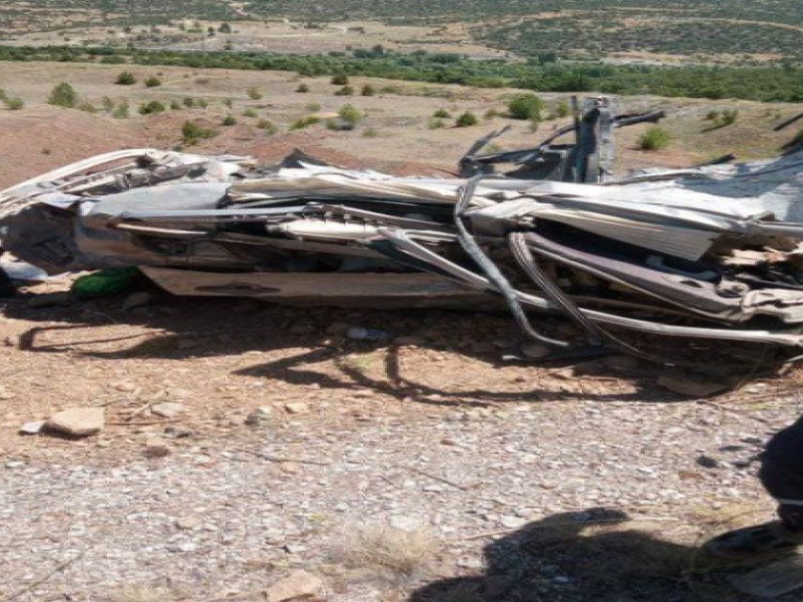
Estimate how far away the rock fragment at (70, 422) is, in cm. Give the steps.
Edges: (44, 424), (105, 421)
Physical span ≈ 26.7 cm
Span in pixels = sqrt((105 - 44)^2 + (424 - 421)^2) = 61 px
Focal length ≈ 1120 px
Depth = focal length * physical span / span in pixels = 1120 * 26.7 / 61 = 490.2 cm
